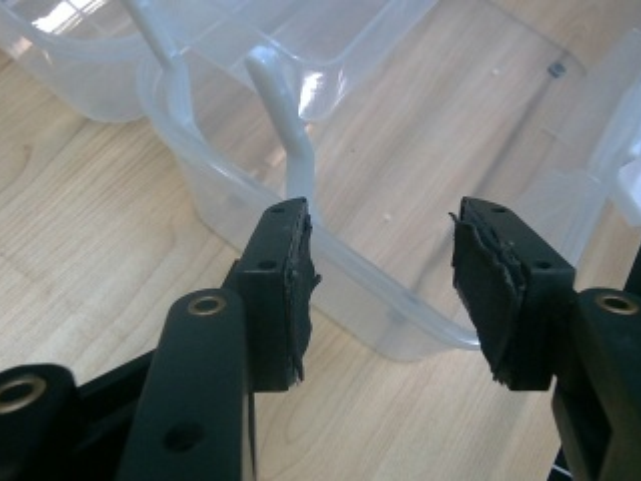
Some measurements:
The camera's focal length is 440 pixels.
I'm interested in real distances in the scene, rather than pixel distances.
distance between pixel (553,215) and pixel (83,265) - 24.5 cm
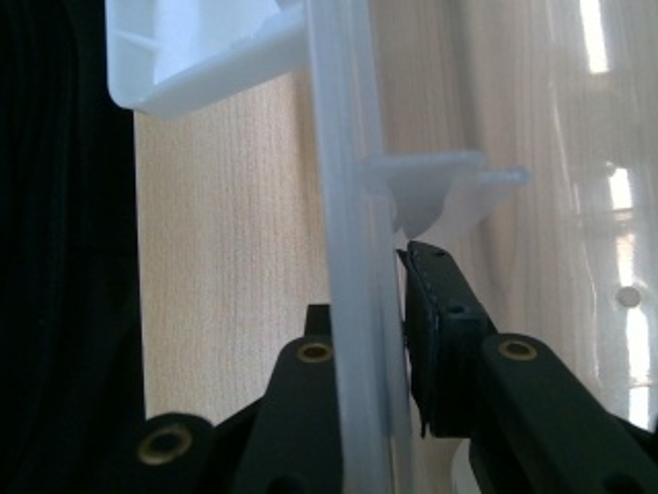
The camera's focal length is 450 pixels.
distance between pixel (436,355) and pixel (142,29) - 8.4 cm
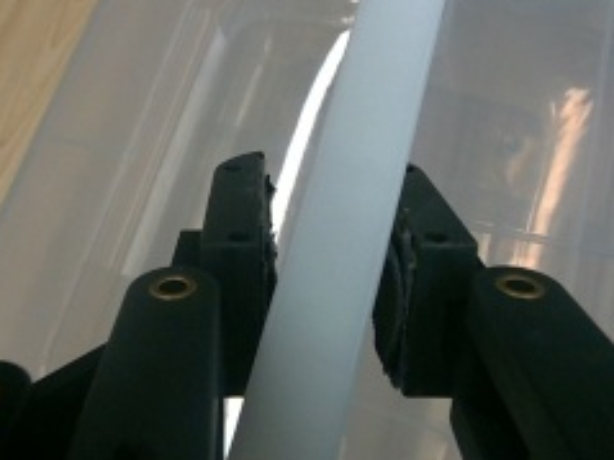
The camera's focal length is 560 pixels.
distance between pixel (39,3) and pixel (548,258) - 36.4 cm
